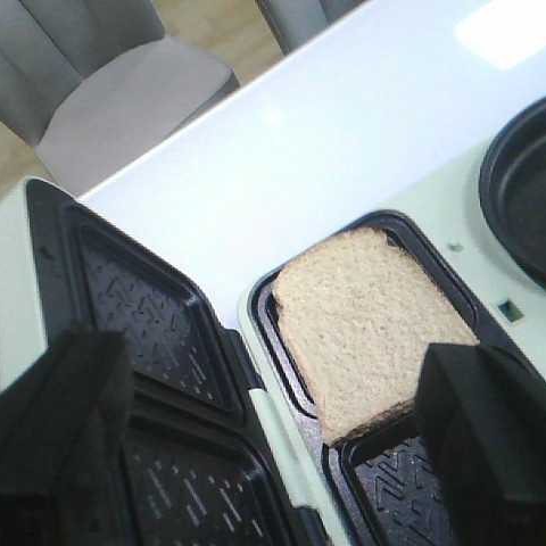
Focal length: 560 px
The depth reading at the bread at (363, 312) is 36.4 cm.
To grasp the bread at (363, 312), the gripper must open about 10.2 cm.
